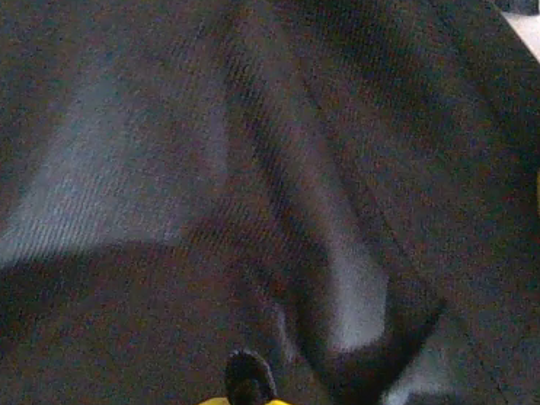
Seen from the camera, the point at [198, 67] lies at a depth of 15.0 cm.
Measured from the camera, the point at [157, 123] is 14.7 cm away.
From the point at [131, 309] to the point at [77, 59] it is 6.5 cm.
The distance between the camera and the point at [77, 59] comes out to 14.2 cm.
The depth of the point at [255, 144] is 15.1 cm.
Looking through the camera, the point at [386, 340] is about 15.2 cm away.
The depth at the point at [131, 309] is 14.4 cm.
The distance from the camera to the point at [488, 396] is 15.0 cm.
